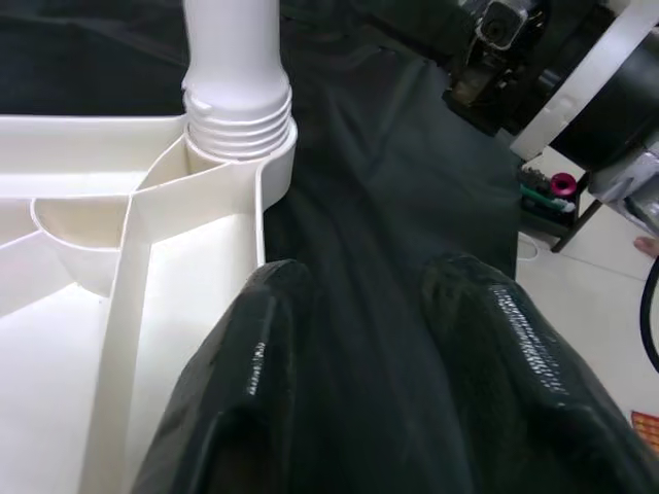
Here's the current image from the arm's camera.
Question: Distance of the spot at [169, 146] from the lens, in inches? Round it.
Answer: The spot at [169, 146] appears at a camera distance of 9 inches.

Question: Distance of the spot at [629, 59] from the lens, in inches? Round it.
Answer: The spot at [629, 59] appears at a camera distance of 5 inches.

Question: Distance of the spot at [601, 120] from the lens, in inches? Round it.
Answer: The spot at [601, 120] appears at a camera distance of 5 inches.

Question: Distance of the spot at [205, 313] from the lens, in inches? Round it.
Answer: The spot at [205, 313] appears at a camera distance of 7 inches.

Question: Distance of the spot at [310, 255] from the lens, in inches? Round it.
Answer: The spot at [310, 255] appears at a camera distance of 9 inches.

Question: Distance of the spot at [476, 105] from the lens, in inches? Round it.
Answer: The spot at [476, 105] appears at a camera distance of 6 inches.

